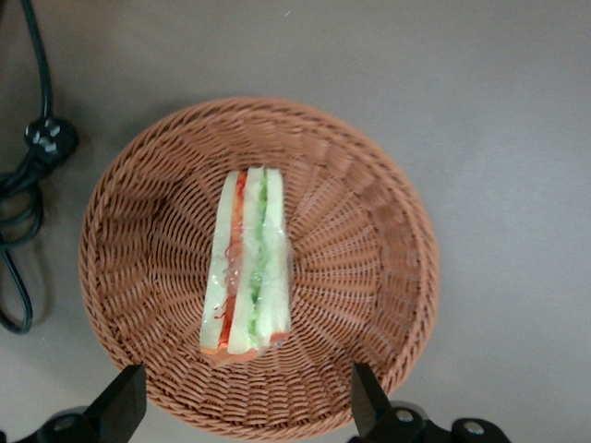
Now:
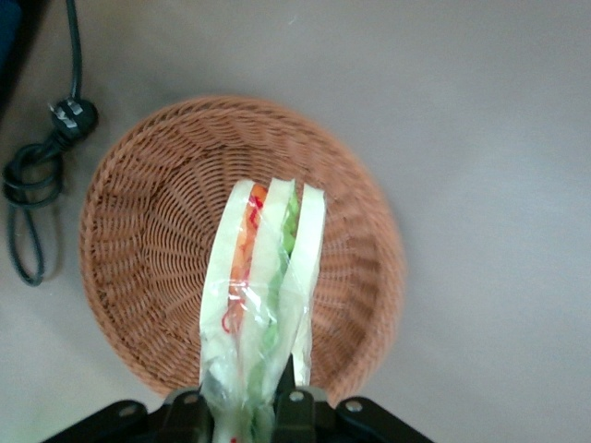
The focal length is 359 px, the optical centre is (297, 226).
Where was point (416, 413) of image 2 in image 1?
[452, 390]
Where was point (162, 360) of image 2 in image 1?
[189, 387]
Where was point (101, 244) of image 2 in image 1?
[105, 275]
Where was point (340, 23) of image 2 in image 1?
[337, 13]
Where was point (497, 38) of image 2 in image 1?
[493, 17]
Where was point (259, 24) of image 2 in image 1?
[251, 20]
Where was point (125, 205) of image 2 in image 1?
[126, 229]
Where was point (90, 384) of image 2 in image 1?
hidden
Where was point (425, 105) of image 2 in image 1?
[430, 89]
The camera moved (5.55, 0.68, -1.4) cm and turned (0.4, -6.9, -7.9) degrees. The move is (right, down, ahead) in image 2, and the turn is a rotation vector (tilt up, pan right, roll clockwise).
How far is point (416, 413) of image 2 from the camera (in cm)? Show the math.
Same point in image 1: (452, 390)
Lens distortion: small
With the camera's turn undone = (452, 390) rotated by (-0.4, 6.9, 7.9) degrees = (480, 427)
Shift in x = 480 − 416 = 64 px
Pixels from centre = 480 − 297 = 183 px
Depth = (focal length × move right − pixels from centre × move ahead) / shift = (359 × 5.55 − 183 × (-1.4)) / 64 = (1992.45 − (-256.2)) / 64 = 2248.65 / 64 = 35.1 cm
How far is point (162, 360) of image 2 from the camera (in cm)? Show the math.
Same point in image 1: (189, 387)
Lens distortion: small
With the camera's turn undone = (189, 387) rotated by (-0.4, 6.9, 7.9) degrees = (214, 372)
Shift in x = 214 − 162 = 52 px
Pixels from centre = 214 − 297 = -83 px
Depth = (focal length × move right − pixels from centre × move ahead) / shift = (359 × 5.55 − (-83) × (-1.4)) / 52 = (1992.45 − 116.2) / 52 = 1876.25 / 52 = 36.1 cm
